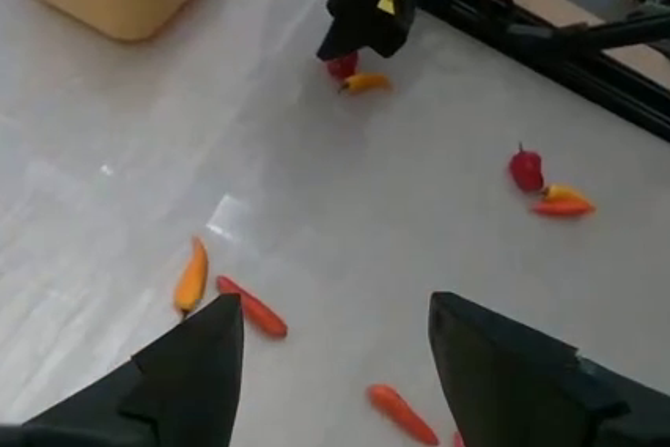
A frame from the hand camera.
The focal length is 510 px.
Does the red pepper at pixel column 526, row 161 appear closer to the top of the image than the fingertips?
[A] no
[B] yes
[B] yes
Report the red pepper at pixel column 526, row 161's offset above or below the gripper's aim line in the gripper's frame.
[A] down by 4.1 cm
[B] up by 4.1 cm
[A] down by 4.1 cm
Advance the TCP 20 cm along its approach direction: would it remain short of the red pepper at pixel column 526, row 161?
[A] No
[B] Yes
[B] Yes
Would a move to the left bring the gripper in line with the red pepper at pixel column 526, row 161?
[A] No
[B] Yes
[A] No
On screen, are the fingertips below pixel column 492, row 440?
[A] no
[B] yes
[A] no
